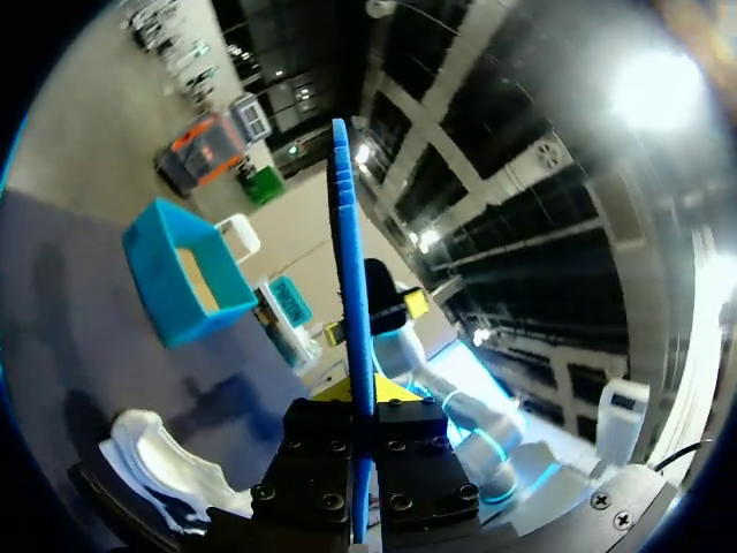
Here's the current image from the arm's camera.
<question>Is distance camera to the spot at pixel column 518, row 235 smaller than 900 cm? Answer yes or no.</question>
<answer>Yes.</answer>
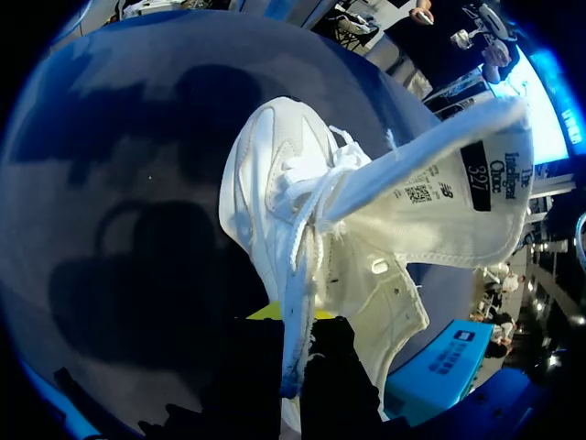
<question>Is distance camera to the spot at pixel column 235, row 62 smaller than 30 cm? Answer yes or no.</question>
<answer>Yes.</answer>
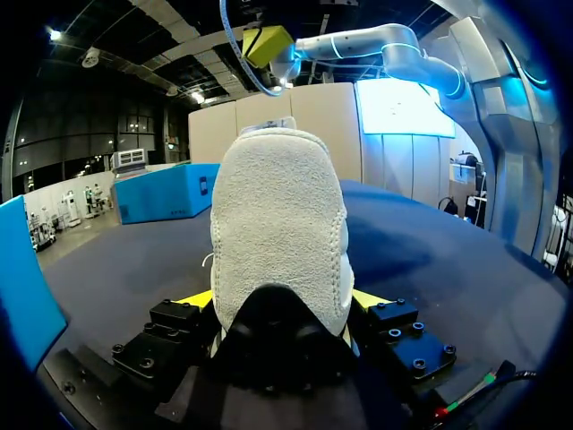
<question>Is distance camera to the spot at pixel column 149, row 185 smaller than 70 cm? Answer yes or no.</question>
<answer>Yes.</answer>
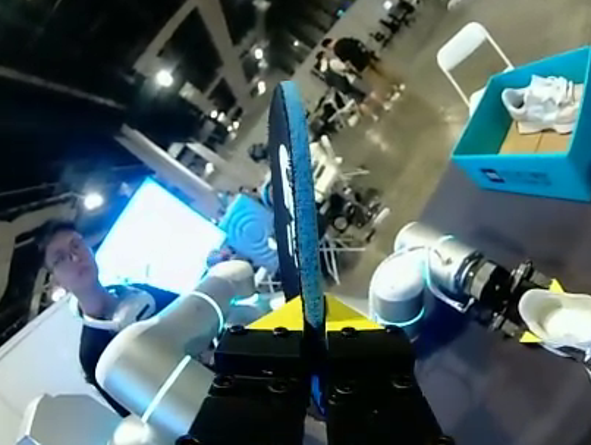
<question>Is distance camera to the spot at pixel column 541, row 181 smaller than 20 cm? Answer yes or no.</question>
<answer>No.</answer>
